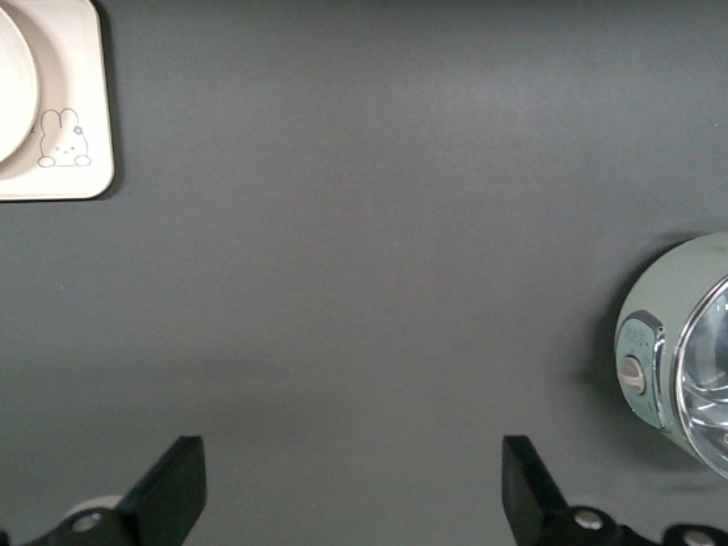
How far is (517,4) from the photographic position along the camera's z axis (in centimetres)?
53.9

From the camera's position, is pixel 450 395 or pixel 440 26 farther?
pixel 450 395

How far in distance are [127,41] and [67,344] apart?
35.6cm

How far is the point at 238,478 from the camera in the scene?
2.079ft

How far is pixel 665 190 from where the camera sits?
564 mm

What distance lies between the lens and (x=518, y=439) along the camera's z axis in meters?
0.14

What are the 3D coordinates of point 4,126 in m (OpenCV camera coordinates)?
(-0.402, -0.164, 0.574)

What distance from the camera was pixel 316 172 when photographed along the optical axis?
573 mm

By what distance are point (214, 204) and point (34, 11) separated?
0.908 feet

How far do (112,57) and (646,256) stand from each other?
2.103 ft

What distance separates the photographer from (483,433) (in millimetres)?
616

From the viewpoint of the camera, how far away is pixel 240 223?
1.917 feet

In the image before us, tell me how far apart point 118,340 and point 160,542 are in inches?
21.32

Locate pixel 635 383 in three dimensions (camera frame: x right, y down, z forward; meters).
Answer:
(0.283, 0.115, 0.518)

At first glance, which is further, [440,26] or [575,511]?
[440,26]

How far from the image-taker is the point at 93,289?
0.60m

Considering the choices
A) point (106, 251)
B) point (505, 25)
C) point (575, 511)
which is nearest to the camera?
point (575, 511)

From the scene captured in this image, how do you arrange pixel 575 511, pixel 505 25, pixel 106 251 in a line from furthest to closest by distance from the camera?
1. pixel 106 251
2. pixel 505 25
3. pixel 575 511

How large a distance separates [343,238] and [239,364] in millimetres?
196

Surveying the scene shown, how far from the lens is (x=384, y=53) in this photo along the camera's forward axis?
1.807ft

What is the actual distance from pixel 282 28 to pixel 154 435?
50.0 centimetres

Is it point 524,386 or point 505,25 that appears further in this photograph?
point 524,386

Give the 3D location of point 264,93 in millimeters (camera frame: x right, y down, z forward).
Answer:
(-110, -197, 561)
